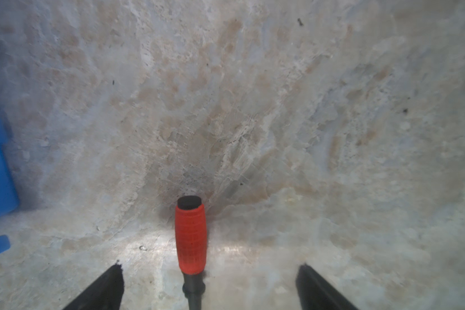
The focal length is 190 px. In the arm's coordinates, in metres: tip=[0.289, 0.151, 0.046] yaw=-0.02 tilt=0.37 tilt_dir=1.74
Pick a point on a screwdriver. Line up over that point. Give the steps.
Screwdriver: at (190, 217)
Where the gripper would land: (213, 241)
Gap right in the picture ≈ -0.012 m
Gap up in the picture ≈ 0.022 m
Picture right, in the arm's axes = (cos(yaw), sin(yaw)) = (cos(-0.02), sin(-0.02)) = (1.000, -0.020)
Picture up, in the arm's axes = (-sin(yaw), cos(yaw)) = (0.020, 1.000)
Move = gap right × picture right + gap up × picture up = -0.012 × (1.000, -0.020) + 0.022 × (0.020, 1.000) = (-0.012, 0.022) m
New position = tip + move = (0.289, 0.151) + (-0.012, 0.022) = (0.277, 0.173) m
Distance to move = √((-0.012)² + 0.022²) = 0.025 m
Lined up to begin with (within 0.02 m)? 0.025 ≥ 0.02, so no
